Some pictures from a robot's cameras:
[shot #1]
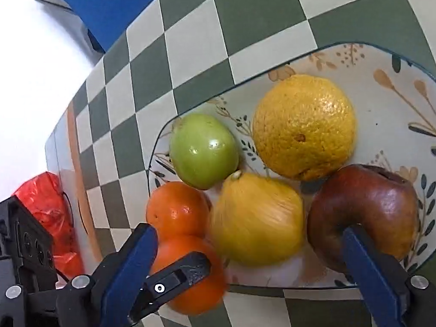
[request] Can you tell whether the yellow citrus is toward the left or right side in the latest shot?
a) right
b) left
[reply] a) right
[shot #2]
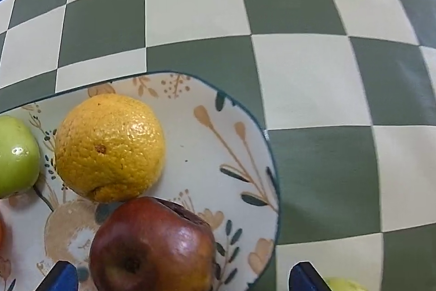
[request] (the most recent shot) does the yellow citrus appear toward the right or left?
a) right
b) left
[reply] b) left
